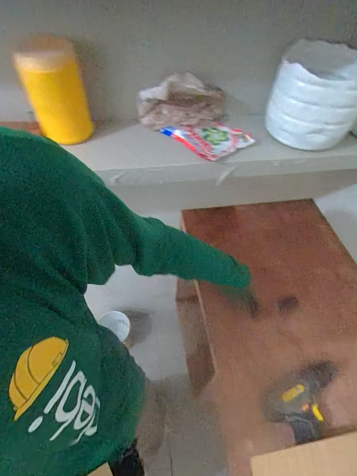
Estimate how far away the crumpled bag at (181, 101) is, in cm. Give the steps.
Edge pixels: (137, 106), (225, 94)
True size: about 18.0 cm
Apparent size = sqrt((225 - 137)^2 + (106 - 94)^2) = 89 px
Focal length: about 250 px
Distance = focal length * true size / apparent size = 250 * 18.0 / 89 = 50.6 cm
